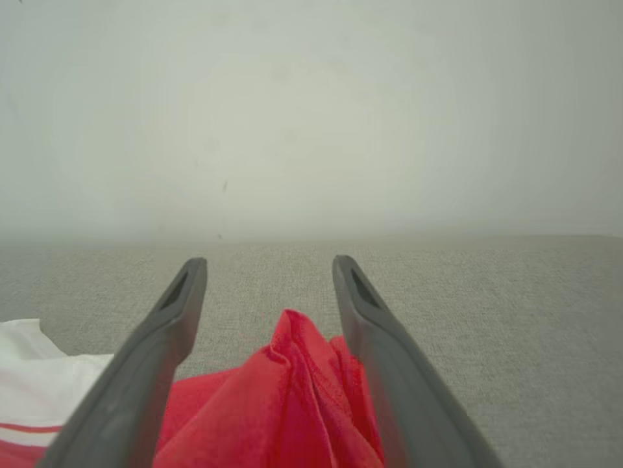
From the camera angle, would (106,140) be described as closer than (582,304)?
No

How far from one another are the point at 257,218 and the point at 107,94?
25.2 centimetres

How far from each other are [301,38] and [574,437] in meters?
0.406

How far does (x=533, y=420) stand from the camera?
0.206m

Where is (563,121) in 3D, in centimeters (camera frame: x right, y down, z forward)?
(31.0, -13.9, 41.1)

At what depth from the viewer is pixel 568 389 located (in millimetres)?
224

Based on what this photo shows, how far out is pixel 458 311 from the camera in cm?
28.0

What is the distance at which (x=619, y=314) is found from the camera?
0.938 ft

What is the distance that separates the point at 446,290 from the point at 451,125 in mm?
221

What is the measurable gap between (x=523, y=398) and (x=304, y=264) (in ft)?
0.664

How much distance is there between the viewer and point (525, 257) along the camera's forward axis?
35.3 centimetres

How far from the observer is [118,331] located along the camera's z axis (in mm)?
253

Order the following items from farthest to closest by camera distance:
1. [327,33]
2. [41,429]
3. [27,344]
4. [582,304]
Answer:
[327,33], [582,304], [27,344], [41,429]

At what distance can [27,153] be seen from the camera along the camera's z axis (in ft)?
1.318

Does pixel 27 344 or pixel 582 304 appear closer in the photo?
pixel 27 344

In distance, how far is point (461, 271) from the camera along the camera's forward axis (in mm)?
328

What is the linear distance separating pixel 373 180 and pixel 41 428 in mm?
422

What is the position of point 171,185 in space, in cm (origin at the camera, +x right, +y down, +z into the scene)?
(-20.2, -7.0, 44.0)

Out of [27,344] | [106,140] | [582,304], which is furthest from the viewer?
[106,140]

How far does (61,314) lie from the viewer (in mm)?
269

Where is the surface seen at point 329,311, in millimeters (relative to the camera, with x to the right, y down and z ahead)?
(15, 67, 275)

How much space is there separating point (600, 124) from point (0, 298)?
721 millimetres

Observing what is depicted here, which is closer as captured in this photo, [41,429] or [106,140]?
[41,429]
